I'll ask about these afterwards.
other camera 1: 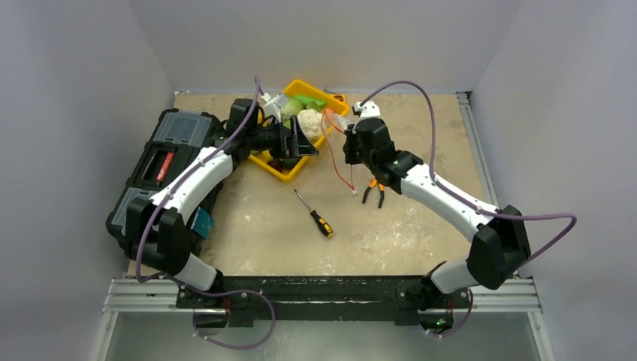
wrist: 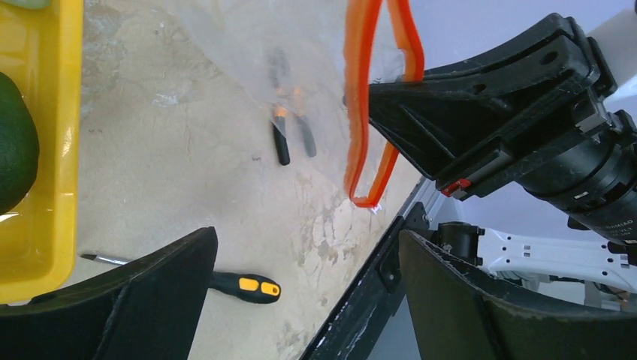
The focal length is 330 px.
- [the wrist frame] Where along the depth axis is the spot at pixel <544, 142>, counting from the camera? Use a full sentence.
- Relative to the camera, the spot at pixel <544, 142> sits at a depth of 16.3 centimetres.
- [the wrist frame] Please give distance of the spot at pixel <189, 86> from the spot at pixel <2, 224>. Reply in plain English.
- Straight-line distance, the spot at pixel <189, 86> to the spot at pixel <2, 224>: 18.5 centimetres.
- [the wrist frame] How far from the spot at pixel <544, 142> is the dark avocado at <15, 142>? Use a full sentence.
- The straight-line distance between the dark avocado at <15, 142> and the spot at pixel <544, 142> is 29.5 centimetres.
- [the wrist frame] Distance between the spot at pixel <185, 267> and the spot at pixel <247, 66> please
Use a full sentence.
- From the spot at pixel <185, 267> to the spot at pixel <247, 66> it is 30.9 centimetres.
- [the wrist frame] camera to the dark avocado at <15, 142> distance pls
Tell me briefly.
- The depth of the dark avocado at <15, 142> is 18.9 centimetres.
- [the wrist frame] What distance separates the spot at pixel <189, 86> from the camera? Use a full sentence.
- Seen from the camera, the spot at pixel <189, 86> lies at a depth of 32.7 centimetres.
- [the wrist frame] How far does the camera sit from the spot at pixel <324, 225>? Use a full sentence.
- Looking through the camera, the spot at pixel <324, 225> is about 47.2 centimetres away.
